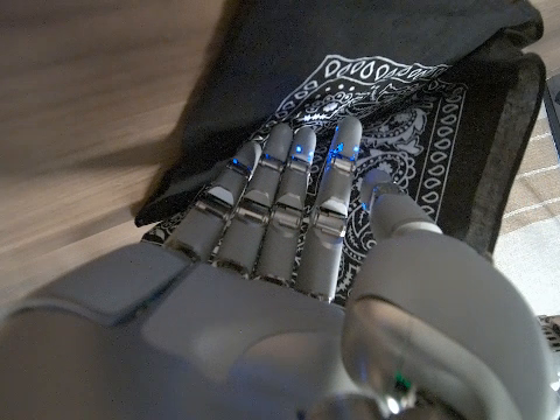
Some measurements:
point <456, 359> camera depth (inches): 1.7
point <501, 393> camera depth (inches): 1.6
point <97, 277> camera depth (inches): 2.5
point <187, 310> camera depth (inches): 2.5
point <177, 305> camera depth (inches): 2.5
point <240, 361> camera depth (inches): 2.2
